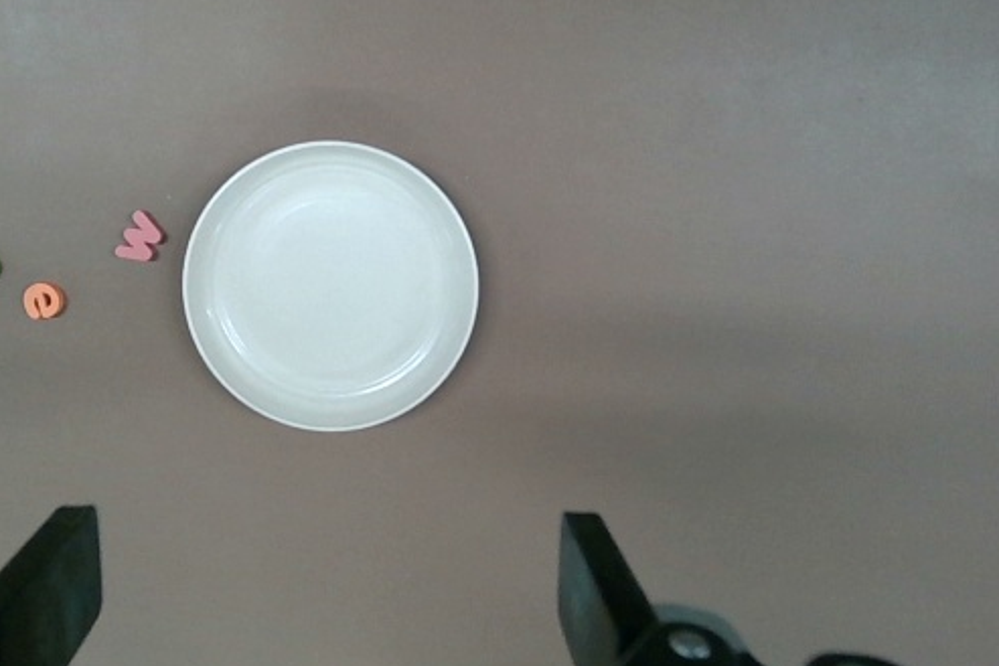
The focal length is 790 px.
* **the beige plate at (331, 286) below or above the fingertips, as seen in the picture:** above
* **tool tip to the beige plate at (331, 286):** 38.6 centimetres
